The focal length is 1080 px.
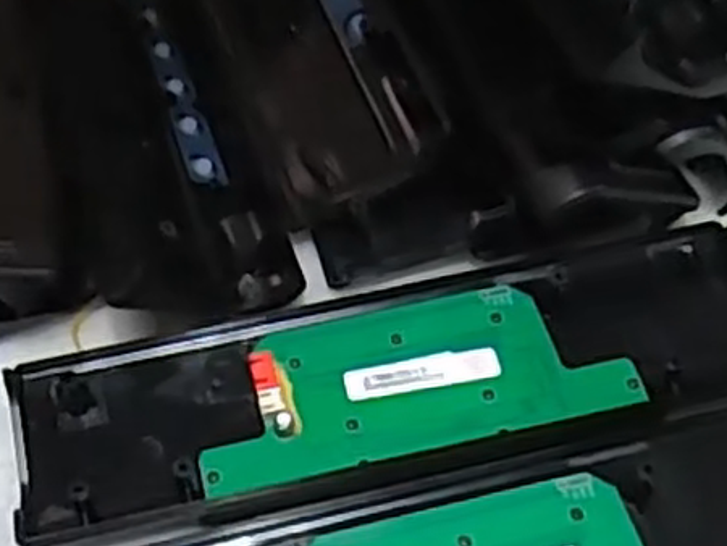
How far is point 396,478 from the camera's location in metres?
0.328

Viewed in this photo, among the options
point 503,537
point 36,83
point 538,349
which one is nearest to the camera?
point 503,537

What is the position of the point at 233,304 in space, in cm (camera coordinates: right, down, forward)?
(-4.4, 1.1, 36.4)

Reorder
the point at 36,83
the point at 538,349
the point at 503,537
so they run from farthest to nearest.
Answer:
the point at 36,83
the point at 538,349
the point at 503,537

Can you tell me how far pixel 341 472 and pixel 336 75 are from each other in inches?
6.09

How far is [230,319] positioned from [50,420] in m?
0.067

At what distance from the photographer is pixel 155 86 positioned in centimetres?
41.2

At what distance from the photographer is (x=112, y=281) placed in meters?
0.348

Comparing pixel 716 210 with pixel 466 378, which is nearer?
pixel 466 378

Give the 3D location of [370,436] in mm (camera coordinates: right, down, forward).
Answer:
(2, 50, 333)

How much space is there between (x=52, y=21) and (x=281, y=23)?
0.091m

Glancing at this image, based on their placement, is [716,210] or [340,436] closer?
[340,436]

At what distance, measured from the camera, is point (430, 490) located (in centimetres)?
32.7

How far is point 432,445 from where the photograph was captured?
333 millimetres

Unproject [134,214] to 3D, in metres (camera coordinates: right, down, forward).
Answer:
(-0.079, -0.020, 0.369)

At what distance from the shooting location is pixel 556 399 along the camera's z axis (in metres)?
0.343

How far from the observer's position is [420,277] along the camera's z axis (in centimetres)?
37.6

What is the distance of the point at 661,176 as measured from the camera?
0.381 m

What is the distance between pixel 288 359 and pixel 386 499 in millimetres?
55

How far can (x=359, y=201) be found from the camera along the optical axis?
367mm

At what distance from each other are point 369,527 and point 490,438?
0.047 meters

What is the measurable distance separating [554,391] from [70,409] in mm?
153
